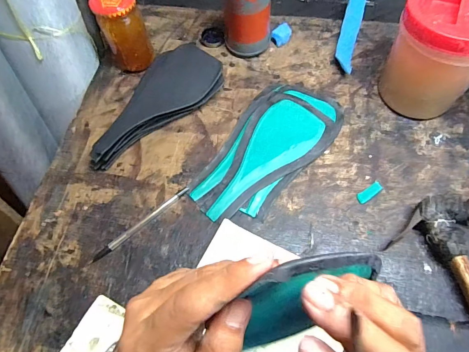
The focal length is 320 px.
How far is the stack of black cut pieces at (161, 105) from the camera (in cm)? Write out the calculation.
Edges: (90, 154), (223, 66)
True size ≈ 22.8 cm
Size in pixels = √((223 − 90)² + (154 − 66)²) = 159 px
Distance = focal length × true size ÷ size in pixels = 320 × 22.8 ÷ 159 = 45.9 cm
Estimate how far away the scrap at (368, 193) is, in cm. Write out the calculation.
Edges: (357, 201), (381, 184)
True size ≈ 3.7 cm
Size in pixels = √((381 − 357)² + (201 − 184)²) = 29 px
Distance = focal length × true size ÷ size in pixels = 320 × 3.7 ÷ 29 = 40.8 cm
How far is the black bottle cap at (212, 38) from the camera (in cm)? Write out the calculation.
Edges: (199, 39), (224, 39)
True size ≈ 4.3 cm
Size in pixels = 224 − 199 = 25 px
Distance = focal length × true size ÷ size in pixels = 320 × 4.3 ÷ 25 = 55.0 cm
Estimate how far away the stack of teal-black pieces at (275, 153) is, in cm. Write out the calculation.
Edges: (327, 98), (208, 217)
True size ≈ 23.1 cm
Size in pixels = √((327 − 208)² + (217 − 98)²) = 168 px
Distance = focal length × true size ÷ size in pixels = 320 × 23.1 ÷ 168 = 44.0 cm
